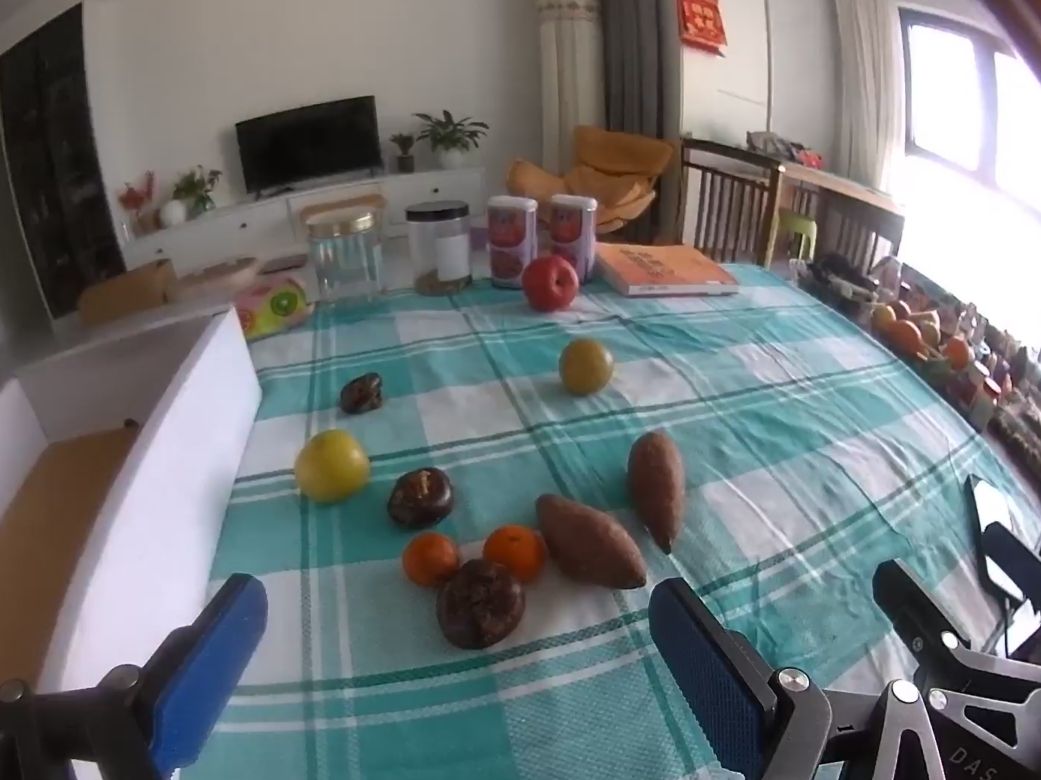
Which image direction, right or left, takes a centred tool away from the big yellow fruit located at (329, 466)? right
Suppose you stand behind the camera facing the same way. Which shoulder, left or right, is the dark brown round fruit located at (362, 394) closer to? left
